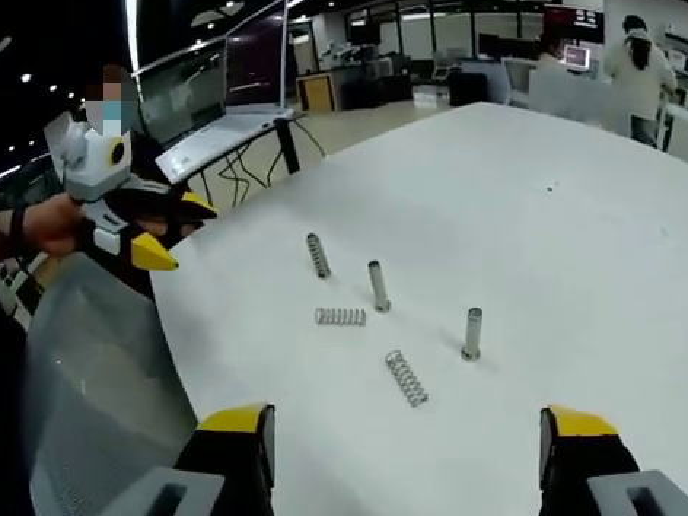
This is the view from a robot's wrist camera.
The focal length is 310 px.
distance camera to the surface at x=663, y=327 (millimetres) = 185
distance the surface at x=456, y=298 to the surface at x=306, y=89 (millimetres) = 5518
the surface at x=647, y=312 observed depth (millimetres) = 207
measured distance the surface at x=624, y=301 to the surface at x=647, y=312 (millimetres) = 34
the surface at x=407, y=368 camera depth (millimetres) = 246
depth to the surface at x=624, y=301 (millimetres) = 230
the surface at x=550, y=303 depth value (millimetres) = 261
